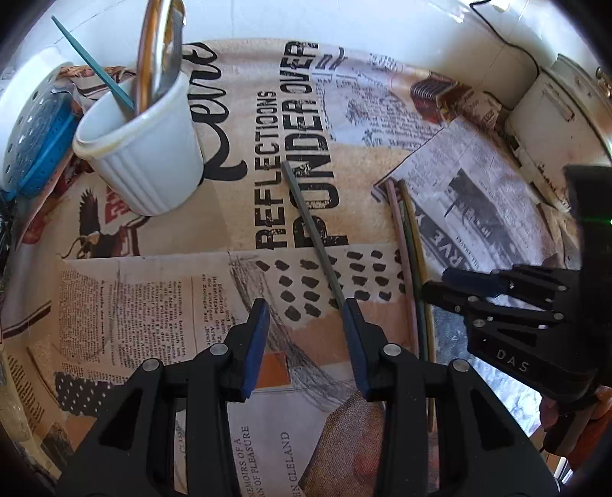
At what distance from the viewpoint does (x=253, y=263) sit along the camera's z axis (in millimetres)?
166

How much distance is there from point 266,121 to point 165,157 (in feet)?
0.43

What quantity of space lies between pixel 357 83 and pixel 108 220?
1.185 feet

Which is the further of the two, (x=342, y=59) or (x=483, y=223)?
(x=342, y=59)

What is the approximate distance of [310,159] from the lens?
8.21 inches

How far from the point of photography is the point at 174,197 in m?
0.16

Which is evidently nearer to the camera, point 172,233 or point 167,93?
point 167,93

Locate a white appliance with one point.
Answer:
[554, 114]

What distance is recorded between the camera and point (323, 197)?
7.65 inches

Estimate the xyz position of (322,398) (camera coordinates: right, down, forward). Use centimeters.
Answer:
(1.1, 10.4, 13.6)

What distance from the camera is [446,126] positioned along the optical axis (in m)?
0.28

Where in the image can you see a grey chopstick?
(311, 233)

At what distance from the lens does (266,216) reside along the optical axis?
0.594 ft

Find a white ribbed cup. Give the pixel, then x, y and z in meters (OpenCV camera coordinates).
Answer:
(145, 153), at (-0.097, -0.056, 0.109)

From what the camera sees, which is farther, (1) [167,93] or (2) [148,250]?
(2) [148,250]

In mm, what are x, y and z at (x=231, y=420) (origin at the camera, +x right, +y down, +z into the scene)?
(-51, 118, 121)

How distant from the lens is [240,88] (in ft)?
0.80

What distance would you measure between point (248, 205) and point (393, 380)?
16.0 centimetres

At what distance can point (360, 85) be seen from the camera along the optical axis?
0.28 m

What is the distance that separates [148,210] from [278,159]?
0.405 feet
